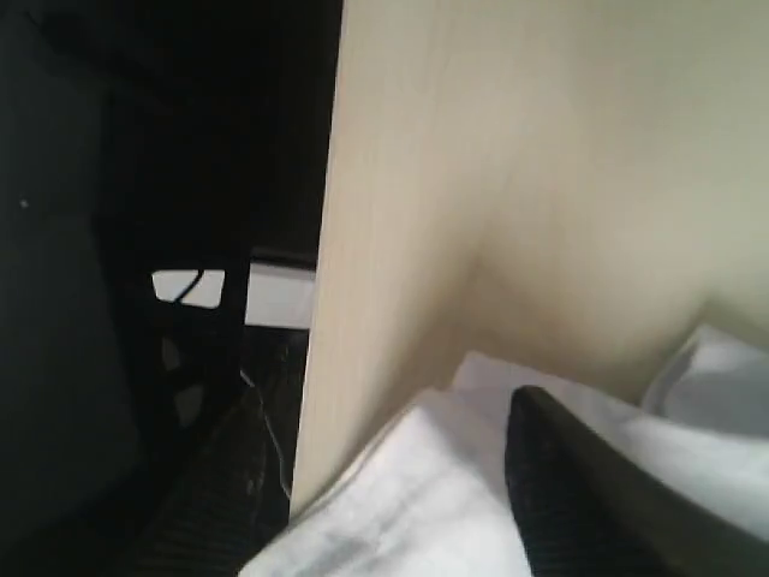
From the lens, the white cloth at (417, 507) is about 7.1 inches away.
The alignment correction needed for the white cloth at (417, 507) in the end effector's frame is 0.4 inches right and 2.3 inches down.
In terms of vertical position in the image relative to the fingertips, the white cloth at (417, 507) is further down.
